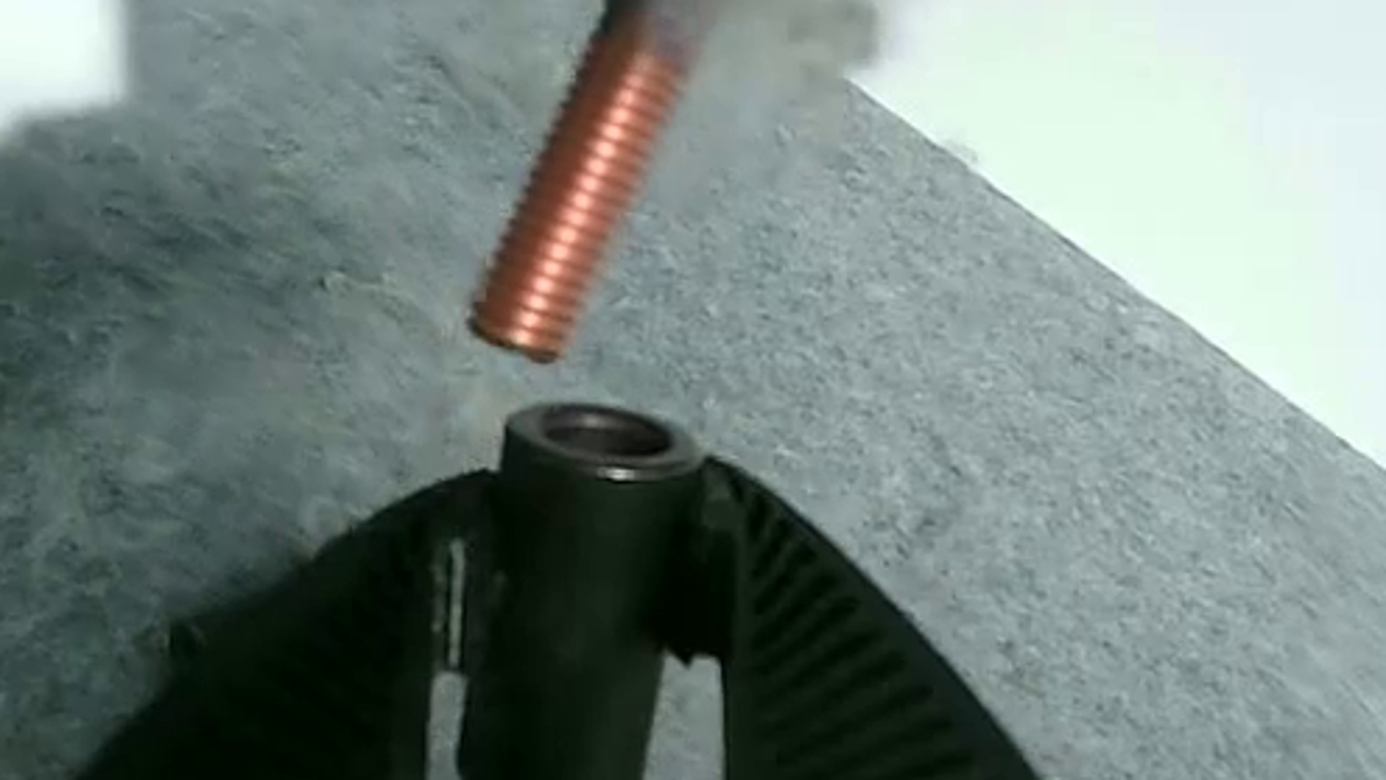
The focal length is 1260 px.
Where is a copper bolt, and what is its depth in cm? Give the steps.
Pixel: (624, 96)
Edges: (512, 348), (658, 12)
Apparent size = sqrt((658 - 512)^2 + (348 - 12)^2) = 366 px
Real size: about 3.1 cm
Depth = focal length * real size / apparent size = 1260 * 3.1 / 366 = 10.7 cm
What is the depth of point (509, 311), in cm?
10.7
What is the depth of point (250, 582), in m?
0.225
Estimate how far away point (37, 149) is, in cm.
28.8
